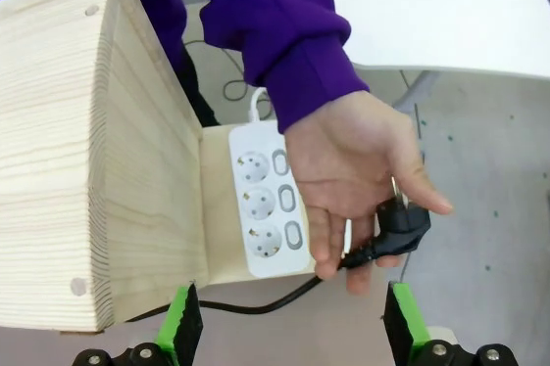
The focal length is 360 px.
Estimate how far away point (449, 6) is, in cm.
58.0
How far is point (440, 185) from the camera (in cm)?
143.4
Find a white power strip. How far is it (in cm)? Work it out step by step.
Position in the image: (269, 199)
Edges: (256, 123), (281, 274)
Apparent size = √((281 - 256)² + (274 - 123)²) = 153 px
True size ≈ 17.7 cm
Distance from the camera = focal length × true size / apparent size = 360 × 17.7 / 153 = 41.6 cm
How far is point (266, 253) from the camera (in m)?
0.384
